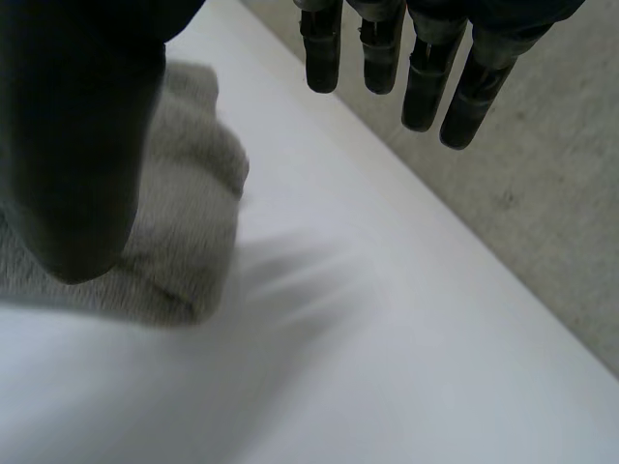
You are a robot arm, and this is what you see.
> What's the range from the camera to the surface at (539, 149)?
(A) 185 mm
(B) 263 mm
(C) 376 mm
(D) 536 mm
(D)
> From the surface at (539, 149), how far is the surface at (357, 44)?
(A) 353 mm
(B) 697 mm
(C) 179 mm
(D) 1377 mm
(A)
> Please tell me the depth of the surface at (427, 298) as seen from the camera.
(A) 393 mm
(B) 193 mm
(A)
> Which is at less depth: the surface at (357, 44) or the surface at (251, 273)?
(A) the surface at (251, 273)
(B) the surface at (357, 44)
(A)
> Say how far the surface at (356, 304) is from the surface at (251, 273).
(A) 205 mm
(B) 98 mm
(B)
> How far away from the viewer does the surface at (579, 125) sit?
(A) 269 mm
(B) 503 mm
(B)
